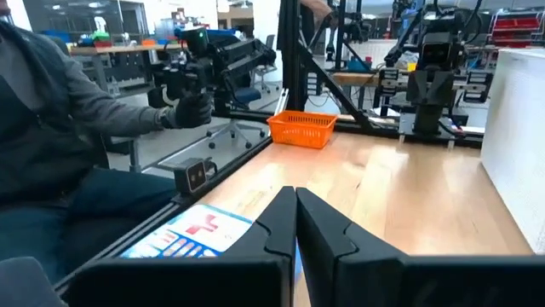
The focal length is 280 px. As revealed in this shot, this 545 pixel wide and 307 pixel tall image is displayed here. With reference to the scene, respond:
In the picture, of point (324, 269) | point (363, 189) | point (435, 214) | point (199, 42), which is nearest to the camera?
point (324, 269)

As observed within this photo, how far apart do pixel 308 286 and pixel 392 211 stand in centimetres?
37.3

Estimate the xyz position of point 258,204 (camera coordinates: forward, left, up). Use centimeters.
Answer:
(43.6, 2.1, -8.2)

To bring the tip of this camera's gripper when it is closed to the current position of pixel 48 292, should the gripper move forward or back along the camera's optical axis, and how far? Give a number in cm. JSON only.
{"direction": "forward", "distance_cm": 11.7}

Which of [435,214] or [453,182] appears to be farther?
[453,182]

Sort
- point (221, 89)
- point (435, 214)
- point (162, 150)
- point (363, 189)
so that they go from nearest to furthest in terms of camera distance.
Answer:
point (435, 214), point (363, 189), point (221, 89), point (162, 150)

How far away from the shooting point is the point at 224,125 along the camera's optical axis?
3.42 m

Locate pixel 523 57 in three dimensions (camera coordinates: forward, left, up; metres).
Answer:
(0.395, -0.364, 0.136)

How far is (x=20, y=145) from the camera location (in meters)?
0.70

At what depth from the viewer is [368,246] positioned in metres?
0.06

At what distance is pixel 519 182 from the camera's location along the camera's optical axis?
375mm

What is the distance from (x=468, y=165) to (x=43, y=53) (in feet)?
3.64

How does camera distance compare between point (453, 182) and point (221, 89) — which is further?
point (221, 89)

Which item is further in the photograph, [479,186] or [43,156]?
[43,156]

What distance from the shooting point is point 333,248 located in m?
0.06

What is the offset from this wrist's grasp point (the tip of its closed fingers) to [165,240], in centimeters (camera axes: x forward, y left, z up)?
(17.4, 12.0, -7.2)

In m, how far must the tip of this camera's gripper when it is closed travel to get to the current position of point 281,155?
0.51

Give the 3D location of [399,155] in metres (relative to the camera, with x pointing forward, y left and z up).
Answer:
(0.612, -0.285, -0.008)

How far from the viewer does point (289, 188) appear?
10.3 cm

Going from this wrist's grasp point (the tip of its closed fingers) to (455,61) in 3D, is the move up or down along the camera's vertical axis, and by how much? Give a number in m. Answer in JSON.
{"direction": "up", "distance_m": 0.184}

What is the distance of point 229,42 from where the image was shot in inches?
31.89

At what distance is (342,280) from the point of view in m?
0.06

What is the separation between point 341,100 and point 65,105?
2.619ft

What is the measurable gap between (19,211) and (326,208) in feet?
2.96

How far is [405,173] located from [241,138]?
9.262 ft

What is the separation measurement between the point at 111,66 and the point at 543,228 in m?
3.98

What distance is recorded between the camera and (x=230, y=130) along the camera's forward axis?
3370 millimetres
